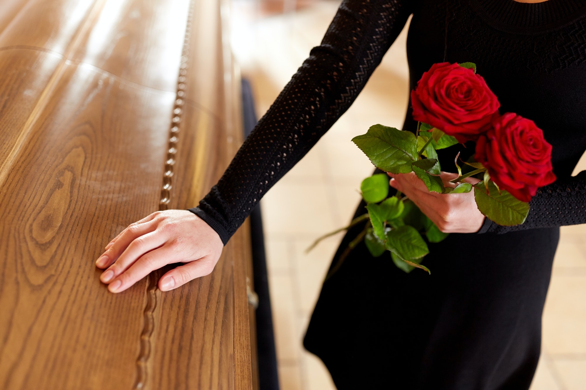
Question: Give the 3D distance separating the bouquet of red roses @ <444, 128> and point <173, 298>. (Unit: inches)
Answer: 14.4

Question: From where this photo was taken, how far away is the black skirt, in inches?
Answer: 39.2

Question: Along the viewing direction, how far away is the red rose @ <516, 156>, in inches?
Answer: 23.7

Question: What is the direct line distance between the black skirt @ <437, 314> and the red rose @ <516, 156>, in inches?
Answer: 18.0

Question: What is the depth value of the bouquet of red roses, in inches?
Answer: 24.3

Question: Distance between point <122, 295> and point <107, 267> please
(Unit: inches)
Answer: 1.6

